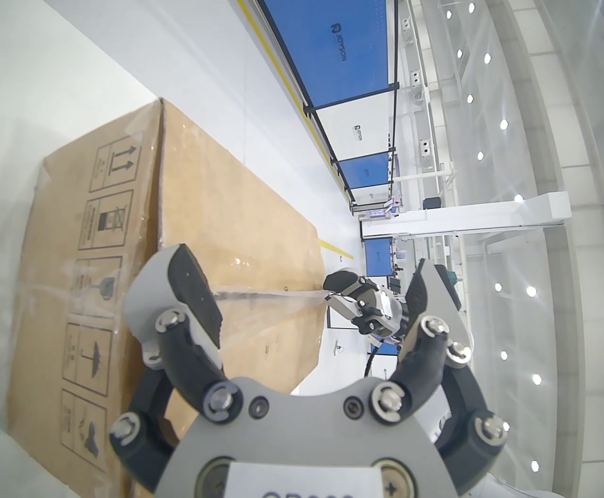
Prompt: Who is nearer to the camera, the surface at x=262, y=283 or the surface at x=143, y=137?
Response: The surface at x=143, y=137 is nearer the lens.

Prompt: Who is nearer to the camera, the surface at x=361, y=108 or the surface at x=272, y=57?
Response: The surface at x=272, y=57 is nearer the lens.

Prompt: Who is nearer to the camera, the surface at x=324, y=10 or the surface at x=98, y=322?
Response: The surface at x=98, y=322 is nearer the lens.

Prompt: Find the distance between the surface at x=532, y=291 and the camera.
Response: 425 cm or so.

Prompt: What distance separates the surface at x=532, y=291 from the surface at x=262, y=283?
Response: The distance is about 617 cm.

